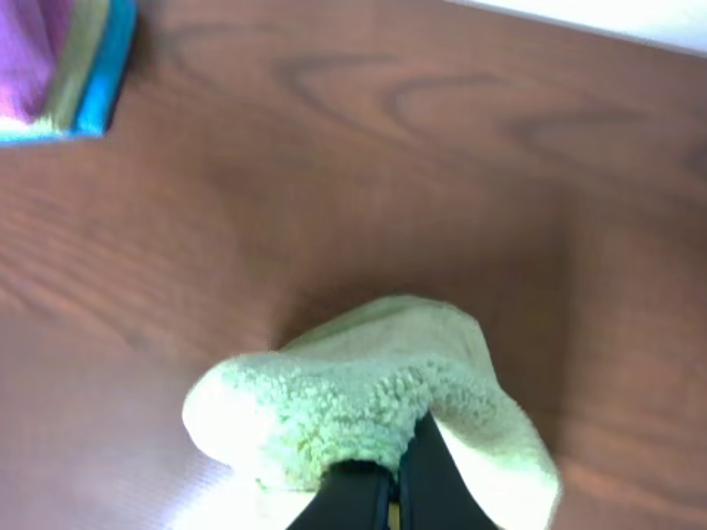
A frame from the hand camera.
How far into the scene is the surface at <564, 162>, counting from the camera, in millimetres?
354 mm

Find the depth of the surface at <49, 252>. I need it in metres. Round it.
0.40 m

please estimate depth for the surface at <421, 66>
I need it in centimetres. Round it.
39 cm

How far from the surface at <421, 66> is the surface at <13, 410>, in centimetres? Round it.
41 cm

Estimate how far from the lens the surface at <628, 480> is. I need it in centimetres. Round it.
31 cm

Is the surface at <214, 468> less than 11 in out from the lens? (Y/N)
N

